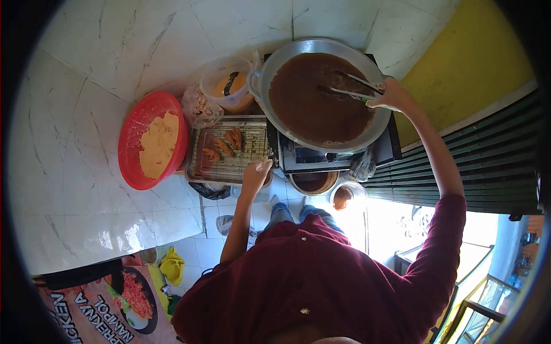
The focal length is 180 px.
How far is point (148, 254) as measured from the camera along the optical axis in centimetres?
121.0

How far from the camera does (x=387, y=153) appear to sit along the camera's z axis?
1.780 feet

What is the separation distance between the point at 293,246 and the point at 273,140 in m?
0.348

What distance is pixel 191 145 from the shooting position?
0.712m

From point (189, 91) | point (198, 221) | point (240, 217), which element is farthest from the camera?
point (198, 221)

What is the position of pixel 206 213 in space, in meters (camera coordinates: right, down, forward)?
(-0.632, 0.390, 1.411)

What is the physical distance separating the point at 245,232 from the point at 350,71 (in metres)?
0.622

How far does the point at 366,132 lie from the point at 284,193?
3.161ft

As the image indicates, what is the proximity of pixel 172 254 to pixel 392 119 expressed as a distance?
6.410 ft

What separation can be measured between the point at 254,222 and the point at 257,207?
0.125 meters

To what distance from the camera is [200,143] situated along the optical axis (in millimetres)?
725

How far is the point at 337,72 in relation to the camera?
521 mm

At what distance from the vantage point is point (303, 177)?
1.409 meters

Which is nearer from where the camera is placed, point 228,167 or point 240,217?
point 240,217

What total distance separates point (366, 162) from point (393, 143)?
0.153m

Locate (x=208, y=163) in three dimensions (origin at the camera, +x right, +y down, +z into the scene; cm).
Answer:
(-31.3, -2.4, 73.0)

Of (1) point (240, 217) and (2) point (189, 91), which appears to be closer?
(1) point (240, 217)

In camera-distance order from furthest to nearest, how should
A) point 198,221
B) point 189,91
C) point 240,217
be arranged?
point 198,221
point 189,91
point 240,217

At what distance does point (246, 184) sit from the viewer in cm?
44.7

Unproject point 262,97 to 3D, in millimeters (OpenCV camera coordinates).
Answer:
(-50, -213, 496)

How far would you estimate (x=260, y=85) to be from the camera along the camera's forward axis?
0.497m

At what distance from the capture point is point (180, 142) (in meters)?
0.581
